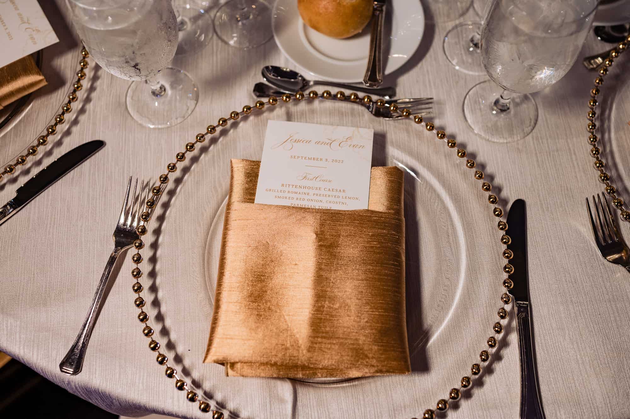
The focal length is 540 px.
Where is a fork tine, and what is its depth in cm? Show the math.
Pixel: (593, 224)
Endpoints: (587, 197), (599, 246)
Apparent size = sqrt((599 - 587)**2 + (246 - 197)**2) = 50 px
Real size ~ 4.6 cm
Depth = focal length * real size / apparent size = 540 * 4.6 / 50 = 49.7 cm
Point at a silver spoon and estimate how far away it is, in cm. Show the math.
Pixel: (302, 83)
Endpoints: (262, 73), (394, 94)
Apparent size = sqrt((394 - 262)**2 + (94 - 73)**2) = 134 px
Real size ~ 14.2 cm
Depth = focal length * real size / apparent size = 540 * 14.2 / 134 = 57.2 cm
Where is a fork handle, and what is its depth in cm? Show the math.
Pixel: (88, 324)
Endpoints: (68, 374), (117, 247)
Apparent size = sqrt((117 - 68)**2 + (374 - 247)**2) = 136 px
Real size ~ 11.7 cm
Depth = focal length * real size / apparent size = 540 * 11.7 / 136 = 46.5 cm
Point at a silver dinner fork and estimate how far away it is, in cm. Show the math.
Pixel: (119, 245)
Endpoints: (68, 373), (142, 180)
Apparent size = sqrt((142 - 68)**2 + (373 - 180)**2) = 207 px
Real size ~ 18.7 cm
Depth = focal length * real size / apparent size = 540 * 18.7 / 207 = 48.8 cm
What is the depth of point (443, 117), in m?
0.559
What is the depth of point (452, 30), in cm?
60.6
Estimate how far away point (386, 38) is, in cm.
58.4
